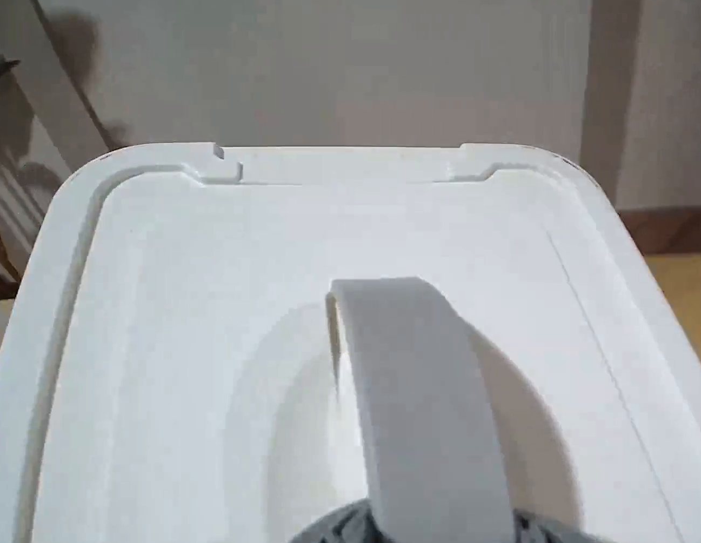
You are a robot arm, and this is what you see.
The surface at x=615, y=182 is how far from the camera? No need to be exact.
approximately 147 cm
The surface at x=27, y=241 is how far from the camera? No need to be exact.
approximately 165 cm
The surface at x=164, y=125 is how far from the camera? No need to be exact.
approximately 155 cm
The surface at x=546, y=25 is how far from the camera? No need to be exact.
approximately 105 cm
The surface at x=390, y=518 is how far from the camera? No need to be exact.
approximately 9 cm
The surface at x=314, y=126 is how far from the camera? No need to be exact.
approximately 148 cm
